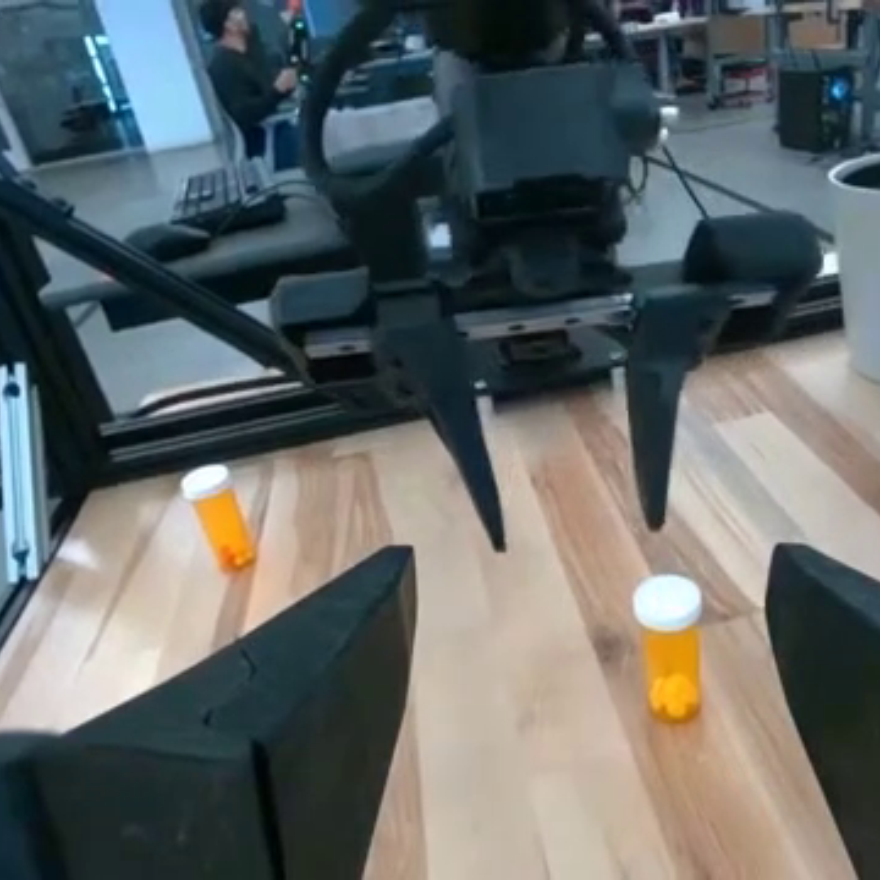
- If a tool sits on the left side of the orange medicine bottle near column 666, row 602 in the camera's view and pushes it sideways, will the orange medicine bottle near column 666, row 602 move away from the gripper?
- yes
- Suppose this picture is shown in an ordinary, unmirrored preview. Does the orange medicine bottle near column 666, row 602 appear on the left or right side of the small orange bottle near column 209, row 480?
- right
